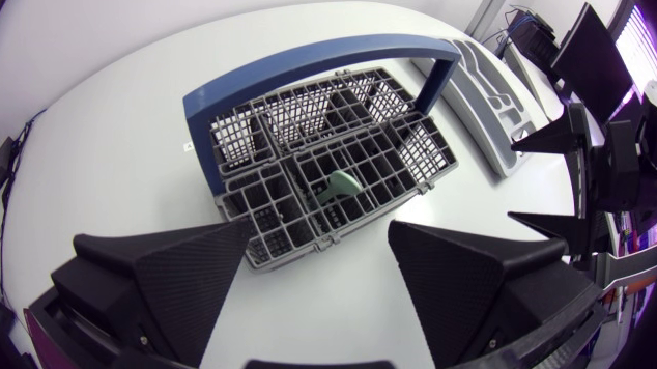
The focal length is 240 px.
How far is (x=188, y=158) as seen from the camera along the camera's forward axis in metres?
0.292

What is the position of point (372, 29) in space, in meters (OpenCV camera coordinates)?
(0.119, -0.396, 0.503)

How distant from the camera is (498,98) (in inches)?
16.35

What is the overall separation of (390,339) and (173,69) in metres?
0.582

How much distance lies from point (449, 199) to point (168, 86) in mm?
529

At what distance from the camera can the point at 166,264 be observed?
4.9cm

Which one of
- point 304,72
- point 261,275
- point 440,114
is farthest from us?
point 440,114

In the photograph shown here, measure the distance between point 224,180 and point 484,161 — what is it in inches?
17.48

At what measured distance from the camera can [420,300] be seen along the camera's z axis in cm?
8.0

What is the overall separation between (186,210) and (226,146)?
0.488 feet

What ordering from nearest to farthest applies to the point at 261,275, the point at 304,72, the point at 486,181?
the point at 304,72 → the point at 261,275 → the point at 486,181

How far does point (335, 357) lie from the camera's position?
0.746 ft

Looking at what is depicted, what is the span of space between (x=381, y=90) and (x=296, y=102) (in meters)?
0.100

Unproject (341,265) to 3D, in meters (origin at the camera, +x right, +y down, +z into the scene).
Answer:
(0.016, 0.100, 0.275)

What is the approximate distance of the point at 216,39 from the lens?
0.402 m

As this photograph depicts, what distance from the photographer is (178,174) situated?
28.1cm

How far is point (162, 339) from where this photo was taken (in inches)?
1.62

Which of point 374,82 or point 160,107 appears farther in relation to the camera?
point 160,107

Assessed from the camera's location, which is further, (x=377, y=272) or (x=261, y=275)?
(x=377, y=272)

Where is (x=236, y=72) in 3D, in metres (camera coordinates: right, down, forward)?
(-0.043, -0.052, 0.095)

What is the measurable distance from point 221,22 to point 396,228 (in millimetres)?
605

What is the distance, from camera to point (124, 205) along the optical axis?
245mm

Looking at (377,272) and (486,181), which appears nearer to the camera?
(377,272)
